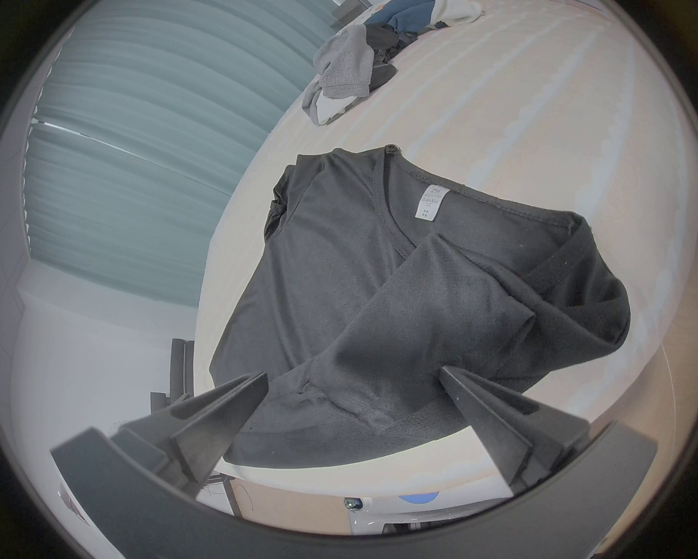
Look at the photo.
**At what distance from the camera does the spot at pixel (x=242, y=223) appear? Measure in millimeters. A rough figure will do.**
553

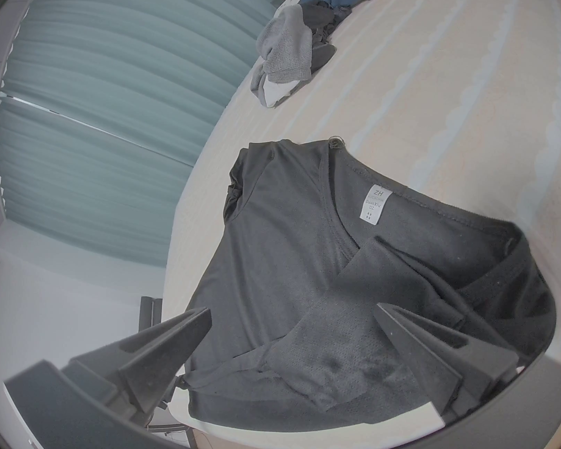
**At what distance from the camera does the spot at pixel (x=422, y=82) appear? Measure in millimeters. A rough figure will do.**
113

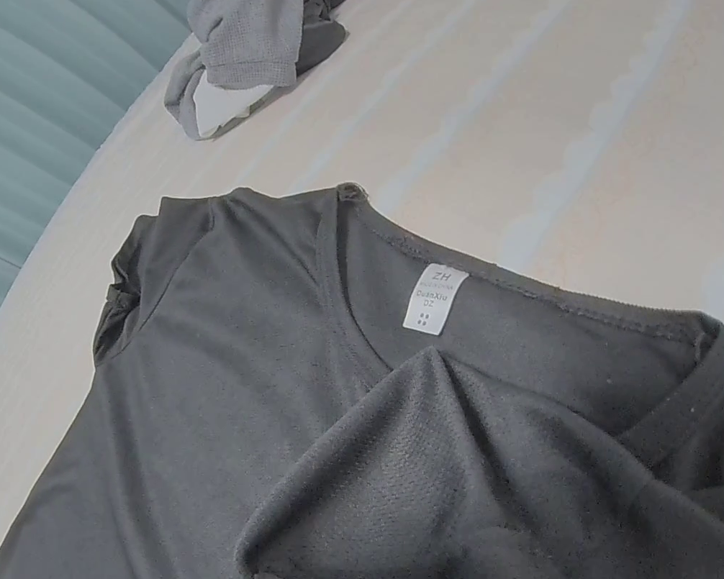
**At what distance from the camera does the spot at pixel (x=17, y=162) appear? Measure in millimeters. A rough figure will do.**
1026

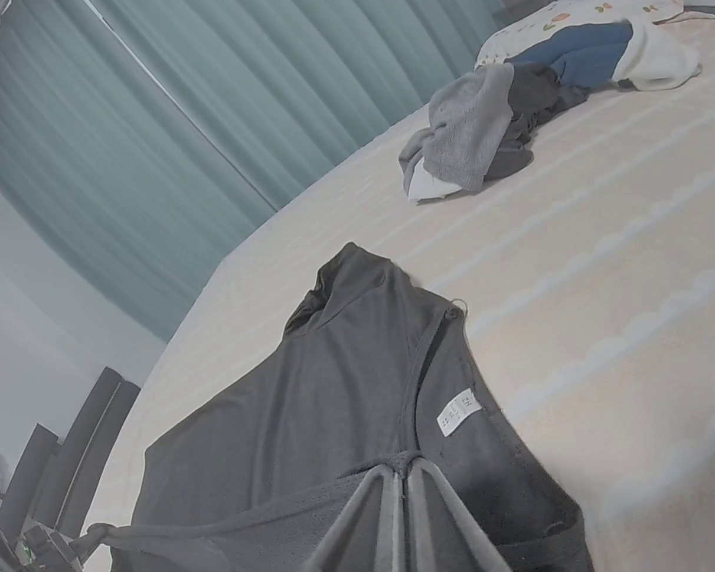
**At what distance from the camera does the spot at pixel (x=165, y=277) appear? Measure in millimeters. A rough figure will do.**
2115

